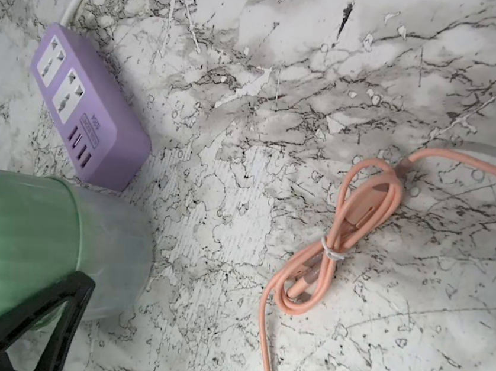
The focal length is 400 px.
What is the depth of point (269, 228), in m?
0.240
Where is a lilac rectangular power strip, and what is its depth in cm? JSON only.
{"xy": [106, 140], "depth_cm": 28.8}
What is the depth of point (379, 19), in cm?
22.3
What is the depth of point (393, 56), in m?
0.215
